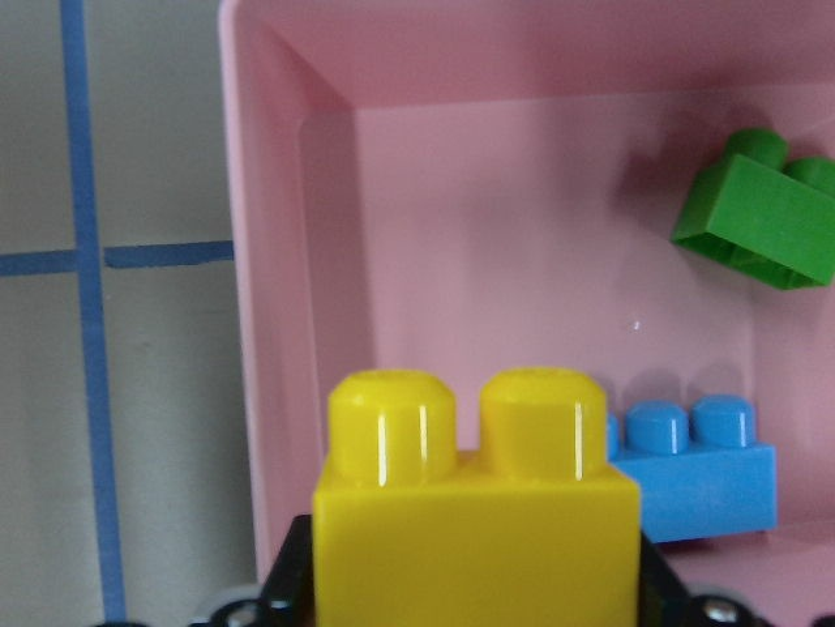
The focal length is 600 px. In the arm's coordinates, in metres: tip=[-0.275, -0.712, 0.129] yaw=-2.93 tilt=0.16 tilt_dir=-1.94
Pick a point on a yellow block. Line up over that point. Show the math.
Yellow block: at (476, 524)
Where the gripper would land: (467, 533)
Offset right in the picture ≈ -0.003 m
Offset up in the picture ≈ 0.014 m
Picture right, in the arm's axes = (cos(yaw), sin(yaw)) = (cos(-2.93), sin(-2.93)) = (-0.978, -0.210)
Picture up, in the arm's axes = (-sin(yaw), cos(yaw)) = (0.210, -0.978)
Move = offset right × picture right + offset up × picture up = -0.003 × (-0.978, -0.210) + 0.014 × (0.210, -0.978) = (0.006, -0.013) m
New position = tip + move = (-0.275, -0.712) + (0.006, -0.013) = (-0.269, -0.725) m
Distance to move = √(0.006² + (-0.013)²) = 0.014 m
Lined up to begin with (within 0.02 m)? 0.014 < 0.02, so yes
